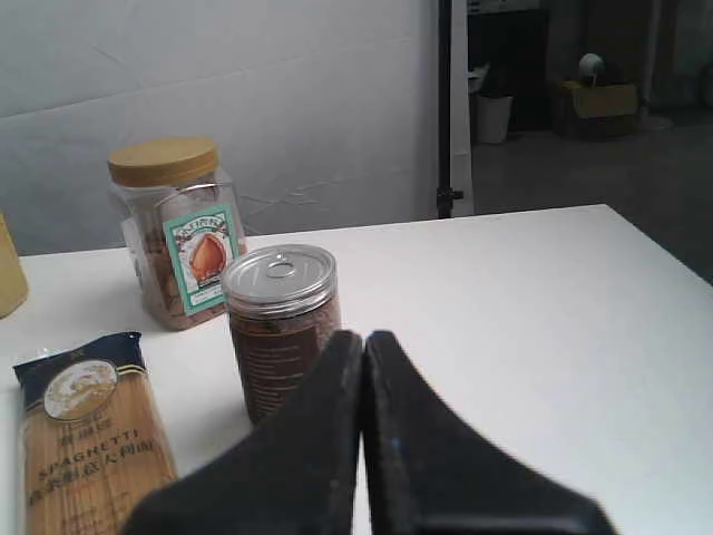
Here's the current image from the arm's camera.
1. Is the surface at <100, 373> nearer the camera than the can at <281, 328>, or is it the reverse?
the can at <281, 328>
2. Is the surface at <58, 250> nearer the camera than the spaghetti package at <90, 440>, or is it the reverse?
the spaghetti package at <90, 440>
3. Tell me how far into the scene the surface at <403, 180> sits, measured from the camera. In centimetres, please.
97 cm
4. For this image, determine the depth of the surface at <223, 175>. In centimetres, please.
53 cm
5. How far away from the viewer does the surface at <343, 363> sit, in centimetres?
10 cm
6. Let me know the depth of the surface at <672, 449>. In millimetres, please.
362 mm
